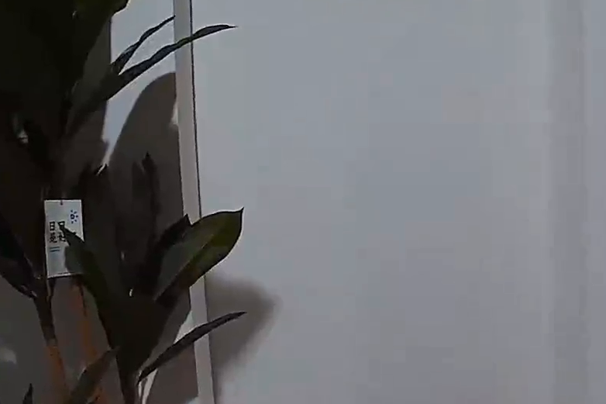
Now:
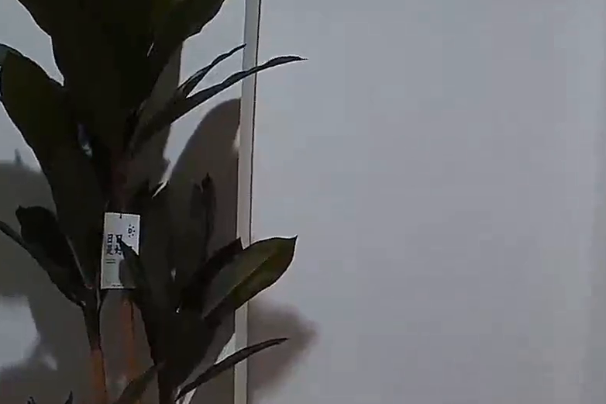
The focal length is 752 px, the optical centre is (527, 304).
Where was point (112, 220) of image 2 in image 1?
[53, 207]
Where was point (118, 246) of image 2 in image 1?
[61, 233]
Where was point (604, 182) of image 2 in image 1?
[557, 131]
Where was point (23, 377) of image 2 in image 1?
out of view
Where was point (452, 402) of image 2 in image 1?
[420, 364]
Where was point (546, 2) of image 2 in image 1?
out of view
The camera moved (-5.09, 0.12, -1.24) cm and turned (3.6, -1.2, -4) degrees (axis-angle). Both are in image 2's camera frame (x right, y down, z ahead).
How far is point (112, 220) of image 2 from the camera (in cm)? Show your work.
Match in image 1: (53, 207)
Lens distortion: too large to triangulate
Estimated depth ~ 119.0 cm
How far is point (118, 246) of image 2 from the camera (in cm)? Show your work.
Match in image 1: (61, 233)
Lens distortion: too large to triangulate
Estimated depth ~ 119.7 cm
